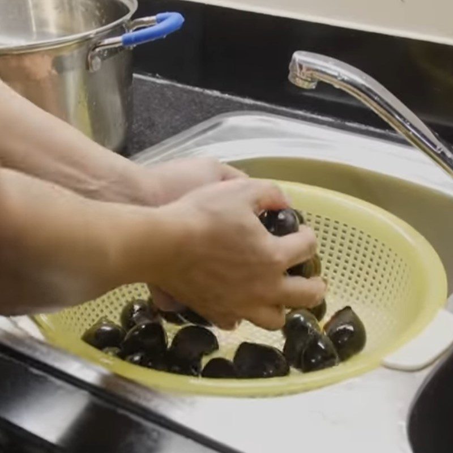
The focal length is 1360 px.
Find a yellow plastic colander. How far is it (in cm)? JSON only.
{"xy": [353, 275], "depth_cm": 131.2}
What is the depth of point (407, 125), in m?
1.237
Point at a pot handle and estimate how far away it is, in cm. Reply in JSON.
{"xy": [137, 36], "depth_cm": 132.1}
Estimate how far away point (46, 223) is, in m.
0.941
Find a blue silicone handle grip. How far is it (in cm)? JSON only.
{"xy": [154, 30], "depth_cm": 133.0}
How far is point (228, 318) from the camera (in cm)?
107.8
